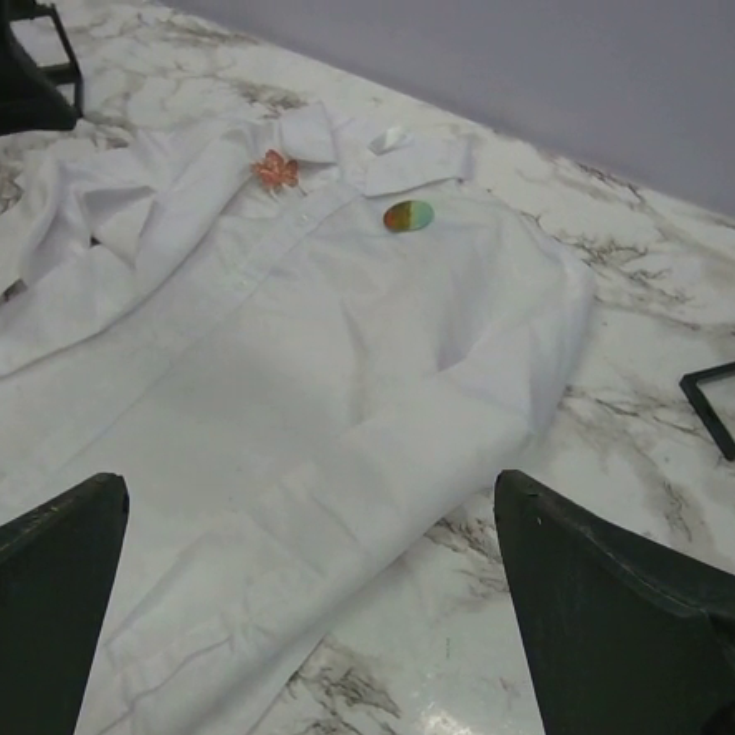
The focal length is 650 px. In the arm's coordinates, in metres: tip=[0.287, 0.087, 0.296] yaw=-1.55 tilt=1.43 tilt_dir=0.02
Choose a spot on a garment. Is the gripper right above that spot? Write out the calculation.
Garment: at (301, 377)
Spot straight below the gripper: (338, 685)
Gap right in the image: about -0.024 m
Gap up in the image: about 0.219 m
Image right, in the arm's axes = (cos(yaw), sin(yaw)) = (cos(-1.55), sin(-1.55)) = (0.021, -1.000)
Image up, in the arm's axes = (-sin(yaw), cos(yaw)) = (1.000, 0.021)
Move = gap right * image right + gap up * image up = -0.024 * (0.021, -1.000) + 0.219 * (1.000, 0.021) = (0.218, 0.029) m
New position = tip + move = (0.287, 0.087) + (0.218, 0.029) = (0.505, 0.116) m
Distance to move = sqrt(0.218^2 + 0.029^2) = 0.220 m
Lined up (within 0.02 m)? 0.220 >= 0.02, so no
